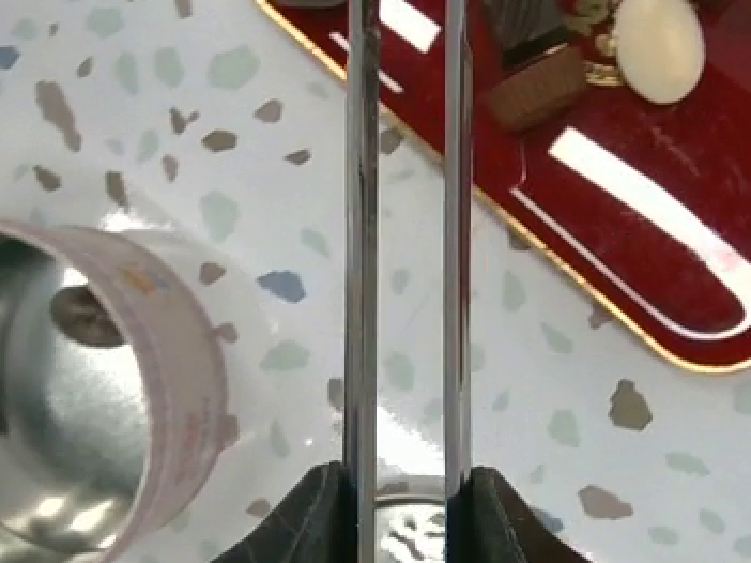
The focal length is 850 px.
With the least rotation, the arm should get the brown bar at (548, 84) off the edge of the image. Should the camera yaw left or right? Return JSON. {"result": "left"}
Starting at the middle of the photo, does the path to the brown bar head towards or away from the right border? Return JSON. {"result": "towards"}
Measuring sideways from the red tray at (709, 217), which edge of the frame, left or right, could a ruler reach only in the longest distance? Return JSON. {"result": "left"}
